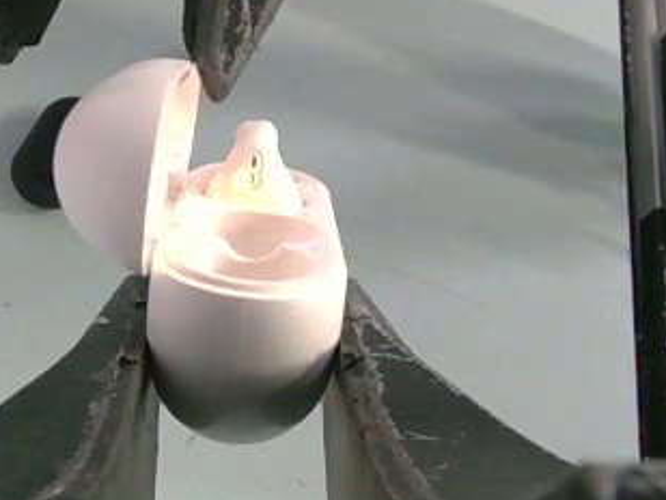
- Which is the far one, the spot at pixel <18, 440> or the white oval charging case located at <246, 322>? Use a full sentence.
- Given the spot at pixel <18, 440> and the white oval charging case located at <246, 322>, the farther one from the lens is the white oval charging case located at <246, 322>.
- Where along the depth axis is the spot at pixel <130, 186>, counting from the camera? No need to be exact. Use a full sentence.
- The spot at pixel <130, 186> appears at a camera distance of 12 cm.
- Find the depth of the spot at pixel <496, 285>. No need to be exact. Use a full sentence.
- The z-distance from the camera to the spot at pixel <496, 285> is 55 cm.
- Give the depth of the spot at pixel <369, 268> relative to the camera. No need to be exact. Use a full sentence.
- The depth at the spot at pixel <369, 268> is 52 cm.
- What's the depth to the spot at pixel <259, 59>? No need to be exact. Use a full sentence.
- The depth of the spot at pixel <259, 59> is 56 cm.
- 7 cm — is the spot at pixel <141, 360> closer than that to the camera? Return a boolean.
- false
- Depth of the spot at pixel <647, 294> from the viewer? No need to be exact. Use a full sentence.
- The camera sees the spot at pixel <647, 294> at a depth of 59 cm.
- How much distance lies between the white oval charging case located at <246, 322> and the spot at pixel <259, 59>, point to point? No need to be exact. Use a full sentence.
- The real-world distance between the white oval charging case located at <246, 322> and the spot at pixel <259, 59> is approximately 47 cm.
